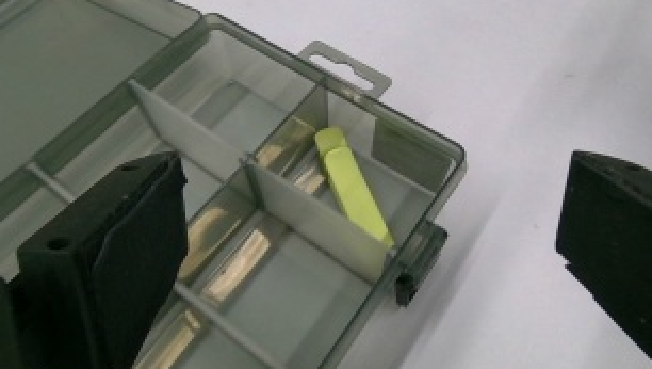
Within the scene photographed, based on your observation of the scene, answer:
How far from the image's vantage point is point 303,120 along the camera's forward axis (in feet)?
0.615

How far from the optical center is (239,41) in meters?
0.204

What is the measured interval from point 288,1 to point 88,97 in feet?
0.394

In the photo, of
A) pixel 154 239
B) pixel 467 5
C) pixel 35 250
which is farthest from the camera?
pixel 467 5

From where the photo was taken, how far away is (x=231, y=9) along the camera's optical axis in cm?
26.4

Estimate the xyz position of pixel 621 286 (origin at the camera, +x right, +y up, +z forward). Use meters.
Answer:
(0.053, -0.019, 0.082)

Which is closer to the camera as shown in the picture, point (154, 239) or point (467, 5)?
point (154, 239)

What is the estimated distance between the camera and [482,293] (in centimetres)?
18.3

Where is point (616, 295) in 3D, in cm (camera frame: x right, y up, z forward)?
(5.3, -2.0, 8.3)

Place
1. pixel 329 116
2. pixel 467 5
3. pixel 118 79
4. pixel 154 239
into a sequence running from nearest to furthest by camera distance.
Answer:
1. pixel 154 239
2. pixel 329 116
3. pixel 118 79
4. pixel 467 5

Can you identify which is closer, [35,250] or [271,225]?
[35,250]

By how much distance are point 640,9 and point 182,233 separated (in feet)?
0.938

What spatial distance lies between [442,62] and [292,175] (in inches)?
4.03

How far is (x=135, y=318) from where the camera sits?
80mm

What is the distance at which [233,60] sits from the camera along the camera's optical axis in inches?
8.74

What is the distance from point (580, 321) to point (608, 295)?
107 millimetres

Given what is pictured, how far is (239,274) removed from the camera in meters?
0.189

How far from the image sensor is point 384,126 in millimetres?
185

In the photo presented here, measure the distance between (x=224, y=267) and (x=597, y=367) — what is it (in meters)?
0.148

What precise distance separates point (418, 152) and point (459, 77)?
0.247 feet

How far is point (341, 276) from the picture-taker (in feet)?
0.615

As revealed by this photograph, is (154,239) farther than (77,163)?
No

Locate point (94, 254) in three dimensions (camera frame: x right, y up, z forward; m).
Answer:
(-0.034, -0.010, 0.070)
